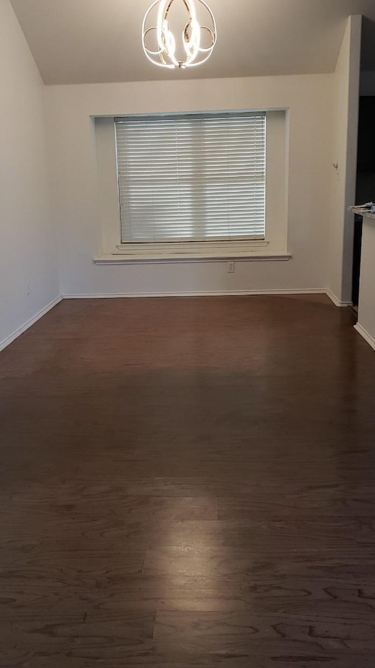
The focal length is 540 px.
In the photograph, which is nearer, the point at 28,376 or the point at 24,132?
the point at 28,376

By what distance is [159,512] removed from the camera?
7.06 ft

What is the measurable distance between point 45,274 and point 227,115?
2.55m

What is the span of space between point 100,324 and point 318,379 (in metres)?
2.18

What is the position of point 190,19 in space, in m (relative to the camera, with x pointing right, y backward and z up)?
(0.03, -4.51, 2.68)

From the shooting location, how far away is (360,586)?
1751 mm

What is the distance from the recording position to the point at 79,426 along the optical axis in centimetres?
292

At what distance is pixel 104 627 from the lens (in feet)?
5.28

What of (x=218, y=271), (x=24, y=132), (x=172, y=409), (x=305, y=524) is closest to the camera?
(x=305, y=524)

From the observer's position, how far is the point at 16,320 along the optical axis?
455 centimetres

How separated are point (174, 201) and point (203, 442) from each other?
3.85 metres

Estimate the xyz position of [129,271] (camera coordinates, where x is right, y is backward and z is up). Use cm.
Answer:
(-64, -588, 69)

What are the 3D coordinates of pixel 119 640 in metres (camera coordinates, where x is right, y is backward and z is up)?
(-0.19, -1.56, -0.86)

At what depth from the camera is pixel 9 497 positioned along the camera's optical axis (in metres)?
2.28

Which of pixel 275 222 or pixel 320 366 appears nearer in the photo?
pixel 320 366

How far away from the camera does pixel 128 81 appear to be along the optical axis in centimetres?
533

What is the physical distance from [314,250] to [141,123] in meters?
2.29

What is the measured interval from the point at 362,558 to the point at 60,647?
3.31 feet

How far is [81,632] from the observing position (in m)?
1.59

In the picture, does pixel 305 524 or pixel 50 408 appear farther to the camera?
pixel 50 408

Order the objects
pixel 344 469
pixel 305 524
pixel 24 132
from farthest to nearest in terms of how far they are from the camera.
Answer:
pixel 24 132 > pixel 344 469 > pixel 305 524

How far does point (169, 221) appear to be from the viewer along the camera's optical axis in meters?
6.04

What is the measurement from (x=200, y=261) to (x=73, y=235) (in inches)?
54.8
